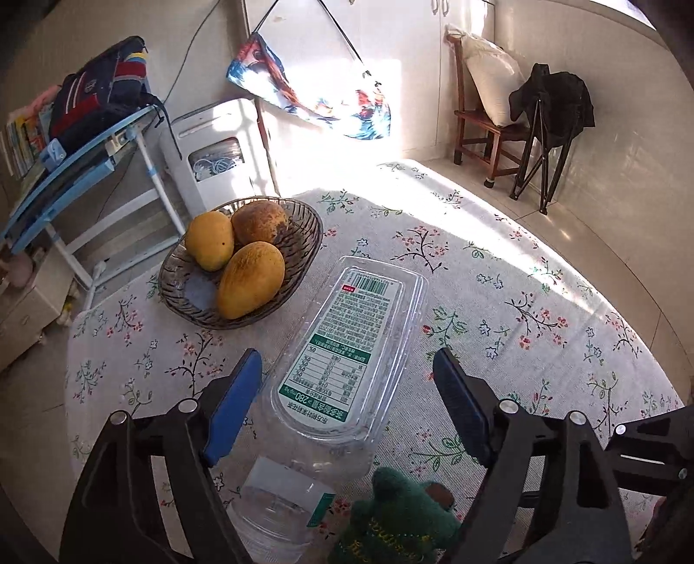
Question: From where the camera sits, does pixel (303, 352) lie nearer than pixel (529, 302)?
Answer: yes

Question: What is the depth value of pixel (235, 132)?
Answer: 77.1 cm

Question: Pixel (529, 302) from pixel (303, 352), distance?
Answer: 17.1 cm

Question: How far into the scene is pixel (197, 231), counting from the camera?
Answer: 20.9 cm

Question: Along the viewing direction, how far away is pixel (391, 281)?
Answer: 12.7 cm

